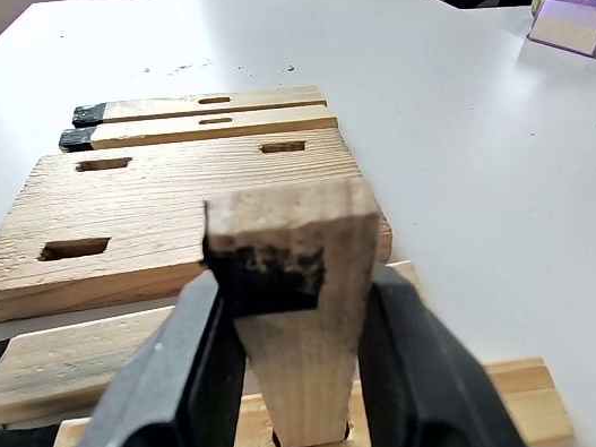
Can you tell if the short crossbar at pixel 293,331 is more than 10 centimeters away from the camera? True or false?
False
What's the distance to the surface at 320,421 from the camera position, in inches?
Close to 4.0 inches.
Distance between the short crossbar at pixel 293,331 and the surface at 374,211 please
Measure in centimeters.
Looks like 3.3 centimeters.
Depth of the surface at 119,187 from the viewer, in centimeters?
Roughly 22.4 centimeters.
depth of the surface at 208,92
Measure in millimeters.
Approximately 386 millimeters.
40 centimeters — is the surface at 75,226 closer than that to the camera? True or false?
True
